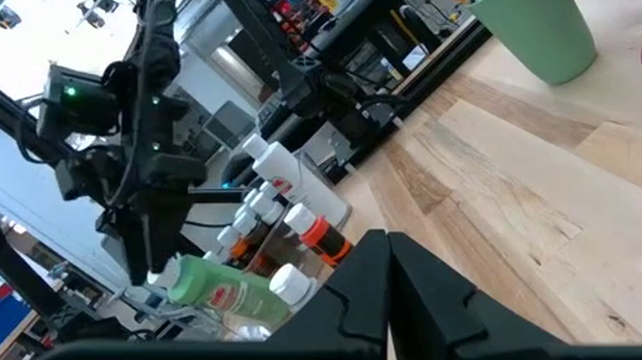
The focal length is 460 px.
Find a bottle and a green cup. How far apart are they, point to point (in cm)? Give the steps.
Bottle: at (278, 164), depth ≈ 59.1 cm
Green cup: at (523, 7), depth ≈ 41.0 cm
Offset across the image ≈ 28.3 cm
Depth offset = 59.1 - 41.0 = 18.1 cm
Straight-line distance = sqrt(offset across the image^2 + depth offset^2) = sqrt(28.3^2 + 18.1^2) = 33.6 cm
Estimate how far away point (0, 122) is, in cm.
70.8
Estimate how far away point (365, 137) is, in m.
0.742
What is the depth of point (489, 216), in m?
0.398
